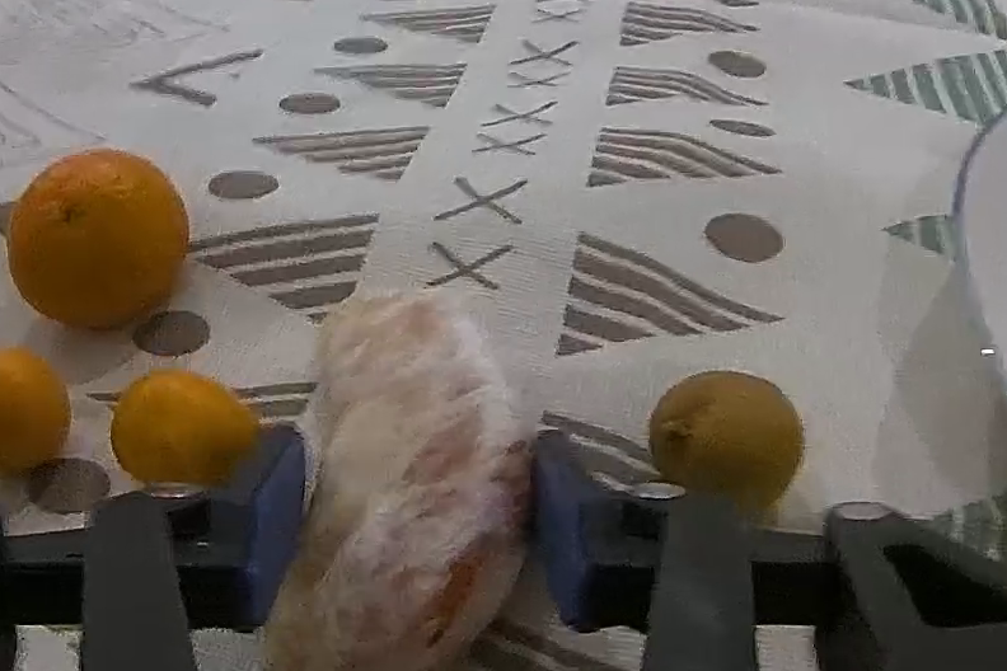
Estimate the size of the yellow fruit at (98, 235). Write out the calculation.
True span ≈ 4.1 cm
Opposite edges: (98, 150), (98, 328)
Apparent span = 328 - 150 = 178 px
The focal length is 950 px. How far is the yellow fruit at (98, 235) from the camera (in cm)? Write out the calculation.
Distance from the camera = focal length * true span / apparent span = 950 * 4.1 / 178 = 21.9 cm
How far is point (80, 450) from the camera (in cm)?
18.8
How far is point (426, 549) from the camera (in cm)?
13.1
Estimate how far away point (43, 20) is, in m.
0.38
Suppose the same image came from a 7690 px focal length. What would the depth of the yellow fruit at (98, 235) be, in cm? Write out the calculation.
Distance from the camera = focal length * true span / apparent span = 7690 * 4.1 / 178 = 177.1 cm
